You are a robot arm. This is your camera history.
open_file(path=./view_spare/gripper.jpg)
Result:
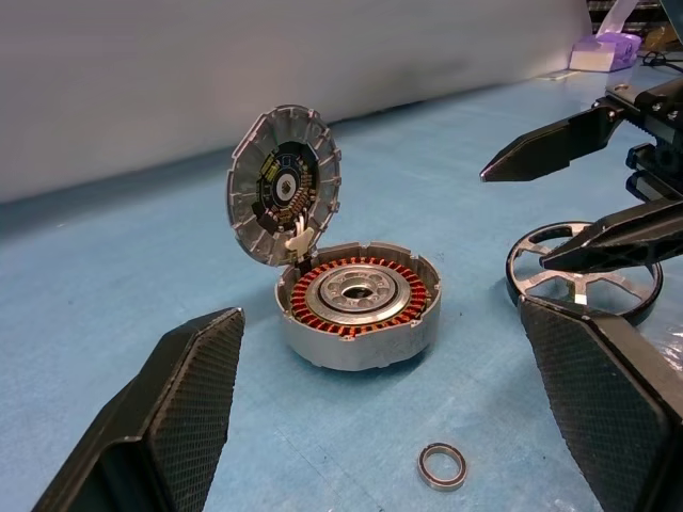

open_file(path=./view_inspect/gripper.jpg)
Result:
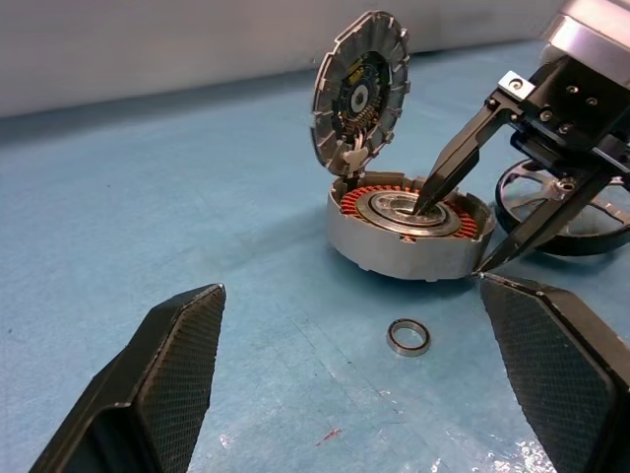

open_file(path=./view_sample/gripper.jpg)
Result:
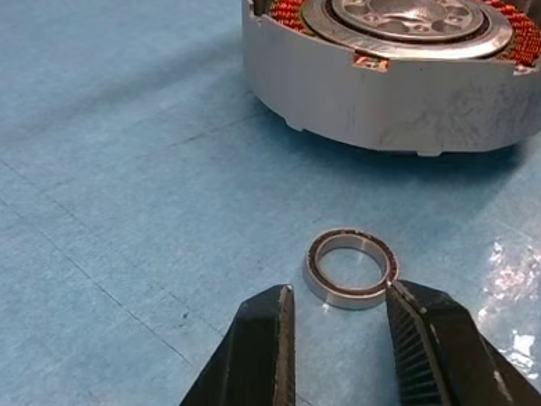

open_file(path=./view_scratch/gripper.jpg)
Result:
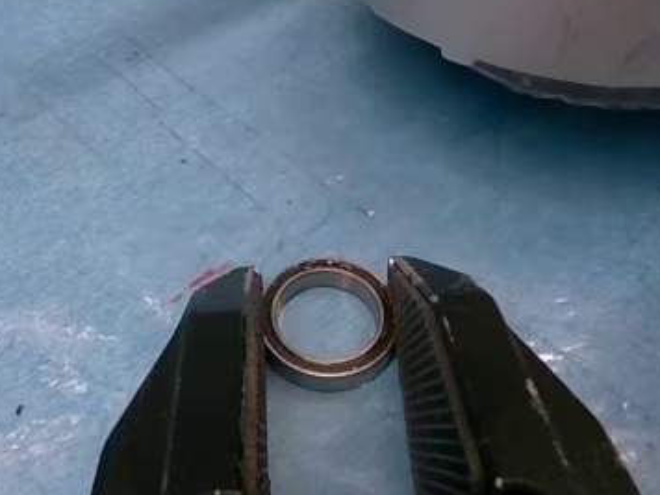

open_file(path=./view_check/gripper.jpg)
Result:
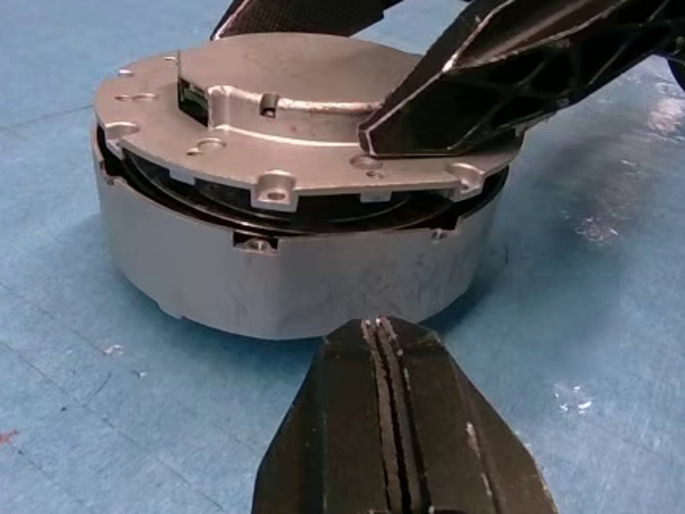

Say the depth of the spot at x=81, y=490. ~10.6 centimeters.
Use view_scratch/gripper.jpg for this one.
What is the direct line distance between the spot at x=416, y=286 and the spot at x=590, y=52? ~4.7 centimeters.
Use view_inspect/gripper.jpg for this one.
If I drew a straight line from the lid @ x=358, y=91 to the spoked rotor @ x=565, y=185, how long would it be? ~11.8 centimeters.
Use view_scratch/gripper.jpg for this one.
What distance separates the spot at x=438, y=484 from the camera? ~8.0 centimeters.
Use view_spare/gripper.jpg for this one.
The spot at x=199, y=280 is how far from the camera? ~31.1 centimeters.
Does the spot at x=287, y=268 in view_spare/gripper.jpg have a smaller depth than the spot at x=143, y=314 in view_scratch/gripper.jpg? No.
